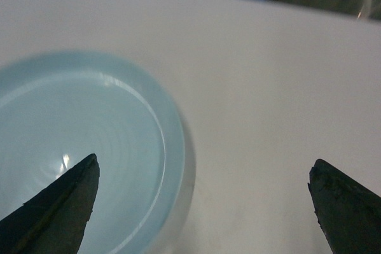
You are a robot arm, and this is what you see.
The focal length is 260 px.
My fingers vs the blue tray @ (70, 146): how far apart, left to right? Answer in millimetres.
95mm left
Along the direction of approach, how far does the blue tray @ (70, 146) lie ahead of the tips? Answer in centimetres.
8cm
